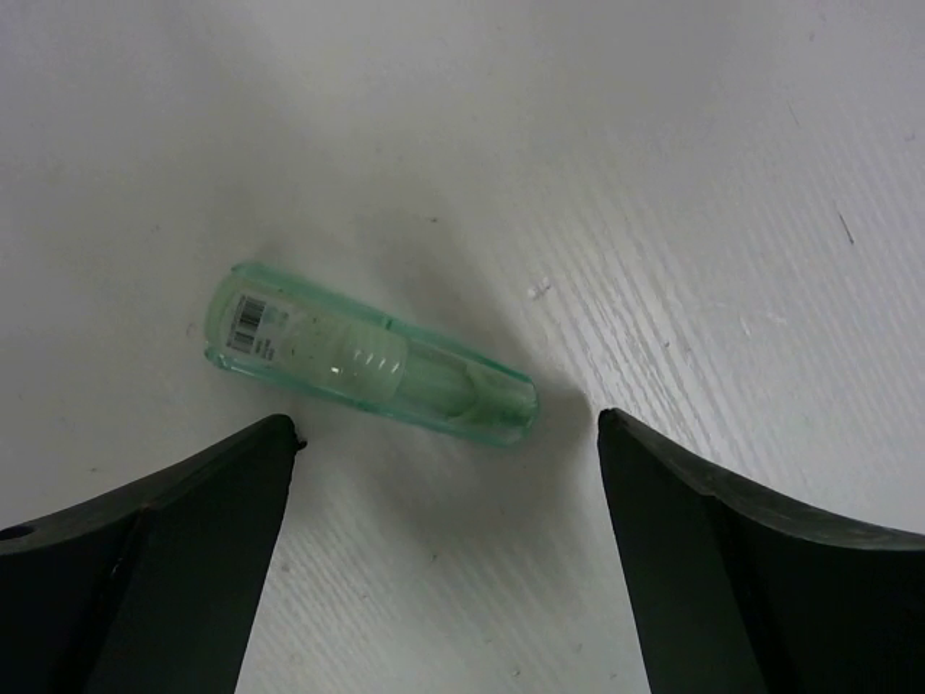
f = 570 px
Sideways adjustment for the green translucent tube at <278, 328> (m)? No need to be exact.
0.04 metres left

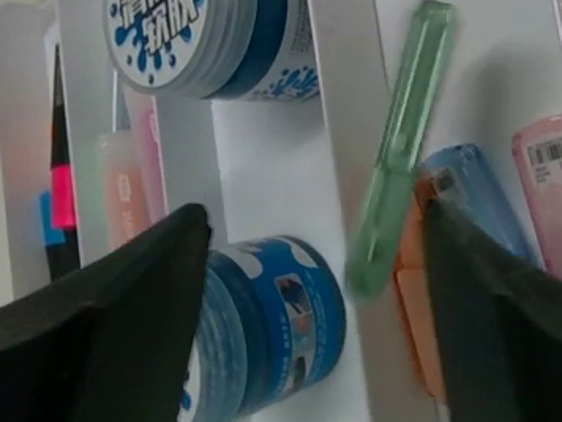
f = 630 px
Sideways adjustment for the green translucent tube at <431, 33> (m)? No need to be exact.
0.03 metres right

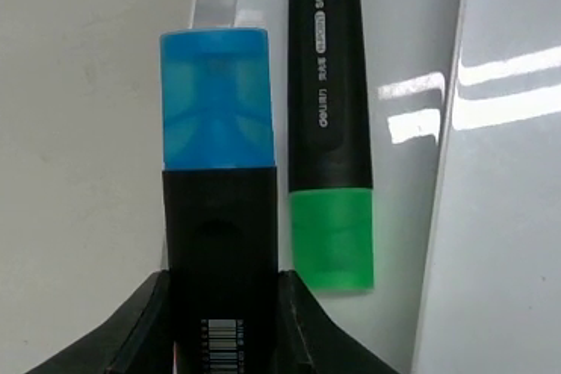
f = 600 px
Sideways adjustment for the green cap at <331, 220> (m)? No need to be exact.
0.03 metres right

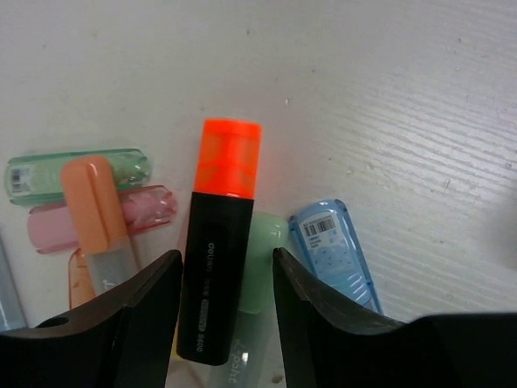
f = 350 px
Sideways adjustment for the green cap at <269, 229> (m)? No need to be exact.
0.02 metres right

